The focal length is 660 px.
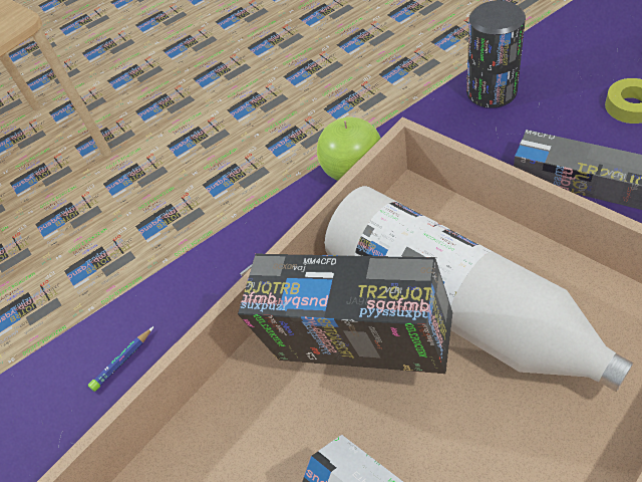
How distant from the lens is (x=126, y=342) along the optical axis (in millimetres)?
729

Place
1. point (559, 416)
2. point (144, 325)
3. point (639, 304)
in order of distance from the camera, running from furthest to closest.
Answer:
point (144, 325)
point (639, 304)
point (559, 416)

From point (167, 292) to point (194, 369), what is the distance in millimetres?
137

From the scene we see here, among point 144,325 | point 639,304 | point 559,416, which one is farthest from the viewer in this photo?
point 144,325

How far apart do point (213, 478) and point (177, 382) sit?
0.318ft

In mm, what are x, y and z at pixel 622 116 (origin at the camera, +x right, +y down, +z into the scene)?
(374, -154, 809)

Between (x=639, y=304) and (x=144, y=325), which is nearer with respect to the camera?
(x=639, y=304)

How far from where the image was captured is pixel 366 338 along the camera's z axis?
1.819 ft

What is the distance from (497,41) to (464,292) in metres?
0.339

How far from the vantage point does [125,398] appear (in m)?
0.604

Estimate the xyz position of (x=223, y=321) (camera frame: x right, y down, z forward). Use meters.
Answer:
(-0.097, 0.080, 0.656)

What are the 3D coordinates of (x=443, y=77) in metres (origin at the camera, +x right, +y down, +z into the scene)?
(0.364, -0.483, 1.940)

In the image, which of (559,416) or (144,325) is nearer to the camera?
(559,416)

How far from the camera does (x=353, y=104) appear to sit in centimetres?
192.8

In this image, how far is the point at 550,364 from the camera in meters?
0.581

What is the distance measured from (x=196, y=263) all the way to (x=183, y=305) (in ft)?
0.191

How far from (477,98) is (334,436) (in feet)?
1.565

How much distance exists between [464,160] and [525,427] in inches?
11.45

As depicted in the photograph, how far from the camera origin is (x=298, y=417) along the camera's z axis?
0.644 meters

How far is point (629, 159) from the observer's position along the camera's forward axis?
0.728m

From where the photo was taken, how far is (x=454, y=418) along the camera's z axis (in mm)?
619

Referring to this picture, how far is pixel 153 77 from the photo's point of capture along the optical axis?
2.149 m
